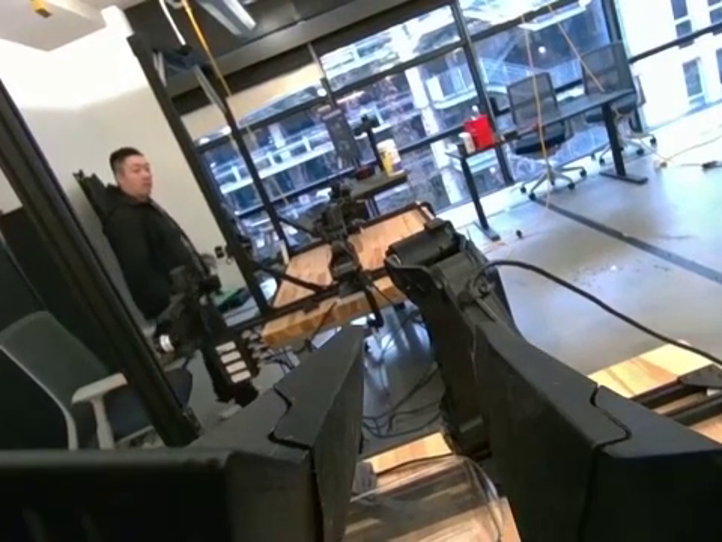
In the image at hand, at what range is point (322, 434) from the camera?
2.49 inches

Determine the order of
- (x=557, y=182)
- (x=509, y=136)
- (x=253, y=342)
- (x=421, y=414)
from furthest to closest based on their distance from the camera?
(x=557, y=182)
(x=509, y=136)
(x=421, y=414)
(x=253, y=342)

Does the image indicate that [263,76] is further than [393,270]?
Yes

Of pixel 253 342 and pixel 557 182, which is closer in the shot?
pixel 253 342

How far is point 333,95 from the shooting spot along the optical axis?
4.93 meters

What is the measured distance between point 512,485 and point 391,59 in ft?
17.11

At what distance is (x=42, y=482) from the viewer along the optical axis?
3.5 centimetres

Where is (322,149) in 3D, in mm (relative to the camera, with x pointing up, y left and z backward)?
(1241, 386, -5032)

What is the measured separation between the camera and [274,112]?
16.455 ft

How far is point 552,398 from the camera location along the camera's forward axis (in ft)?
0.23

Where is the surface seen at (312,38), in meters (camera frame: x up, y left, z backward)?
(2.298, 0.478, -4.835)

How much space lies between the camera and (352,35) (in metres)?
4.82

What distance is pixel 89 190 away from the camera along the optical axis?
12.474ft

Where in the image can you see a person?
(145, 225)

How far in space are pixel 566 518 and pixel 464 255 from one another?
411 millimetres

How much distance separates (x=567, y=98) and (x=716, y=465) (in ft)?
17.51

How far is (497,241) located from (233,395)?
117.46 inches

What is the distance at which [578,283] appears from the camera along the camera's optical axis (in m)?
3.02
